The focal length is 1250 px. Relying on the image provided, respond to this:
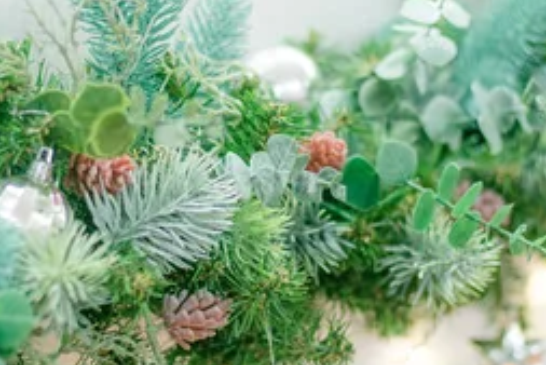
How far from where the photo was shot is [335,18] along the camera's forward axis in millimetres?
925

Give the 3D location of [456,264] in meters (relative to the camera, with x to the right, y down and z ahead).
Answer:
(0.10, 0.05, 0.68)

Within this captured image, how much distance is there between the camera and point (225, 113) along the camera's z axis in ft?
2.30

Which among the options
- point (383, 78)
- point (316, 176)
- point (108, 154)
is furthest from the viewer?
point (383, 78)

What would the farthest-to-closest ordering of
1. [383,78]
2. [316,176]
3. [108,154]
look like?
[383,78]
[316,176]
[108,154]

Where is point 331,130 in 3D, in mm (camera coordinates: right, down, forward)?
(35, -31, 755)

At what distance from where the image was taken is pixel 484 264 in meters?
0.69

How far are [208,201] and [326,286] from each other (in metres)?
0.18

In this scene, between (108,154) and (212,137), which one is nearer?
(108,154)

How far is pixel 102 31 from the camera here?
0.67 m

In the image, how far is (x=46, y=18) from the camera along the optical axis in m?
0.76

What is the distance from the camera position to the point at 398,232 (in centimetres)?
73

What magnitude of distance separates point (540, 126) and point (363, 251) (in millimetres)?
160

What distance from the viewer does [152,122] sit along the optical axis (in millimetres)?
604

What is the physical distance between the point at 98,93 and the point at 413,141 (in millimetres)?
305

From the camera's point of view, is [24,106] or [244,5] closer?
[24,106]

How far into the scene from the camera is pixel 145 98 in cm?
67

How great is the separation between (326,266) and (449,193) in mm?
85

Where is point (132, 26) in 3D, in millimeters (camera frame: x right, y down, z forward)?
(-75, -83, 667)

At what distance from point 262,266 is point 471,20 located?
0.31 meters

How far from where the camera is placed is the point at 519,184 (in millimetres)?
826

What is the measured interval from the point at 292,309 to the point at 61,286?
0.55 feet
